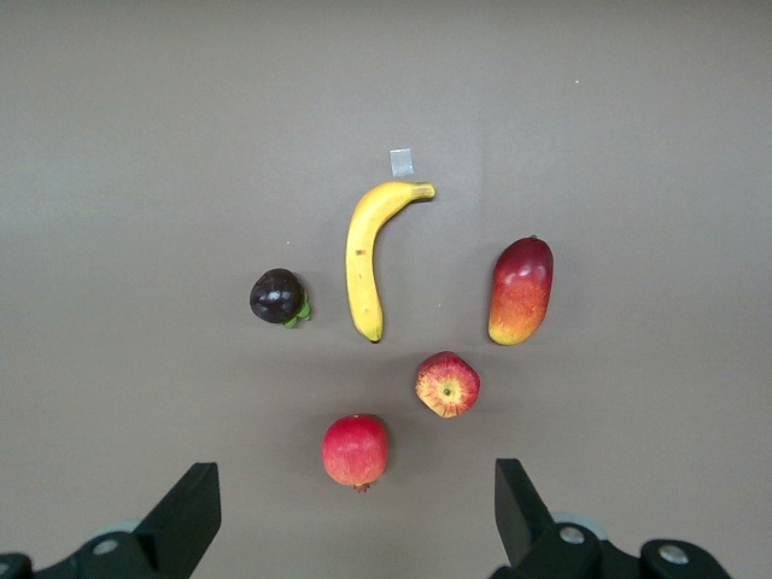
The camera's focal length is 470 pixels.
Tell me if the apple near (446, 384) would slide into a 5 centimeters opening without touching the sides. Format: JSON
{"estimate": false}
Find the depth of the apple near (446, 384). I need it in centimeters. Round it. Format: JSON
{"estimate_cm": 50}
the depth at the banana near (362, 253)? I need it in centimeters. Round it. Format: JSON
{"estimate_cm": 52}
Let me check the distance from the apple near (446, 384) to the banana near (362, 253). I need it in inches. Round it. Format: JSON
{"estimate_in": 7}
